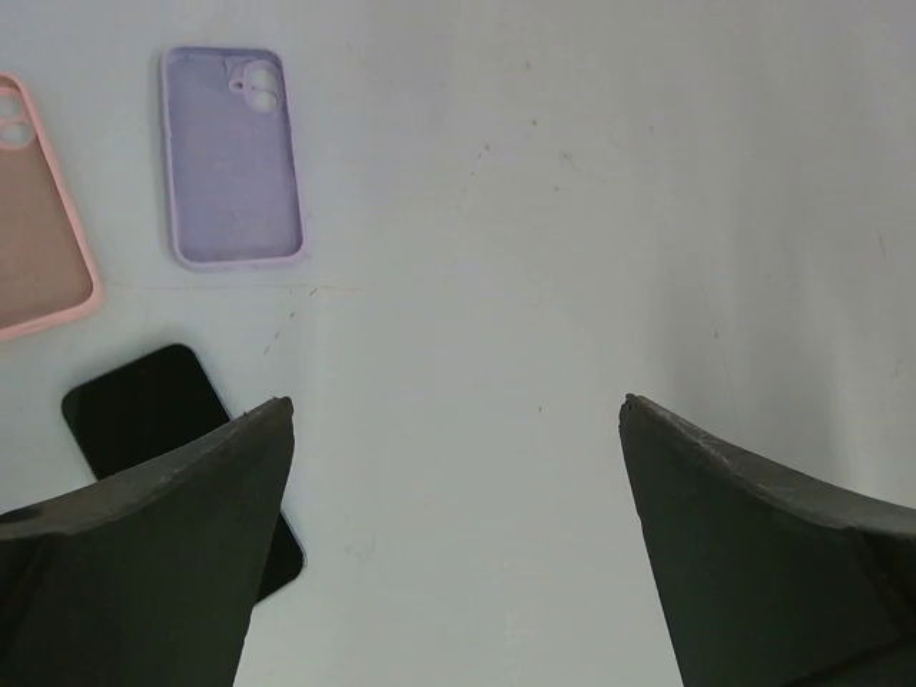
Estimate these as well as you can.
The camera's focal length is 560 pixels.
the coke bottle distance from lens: not in this picture
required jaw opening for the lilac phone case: 7.5 centimetres
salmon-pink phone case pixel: (36, 231)
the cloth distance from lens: not in frame
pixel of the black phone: (145, 421)
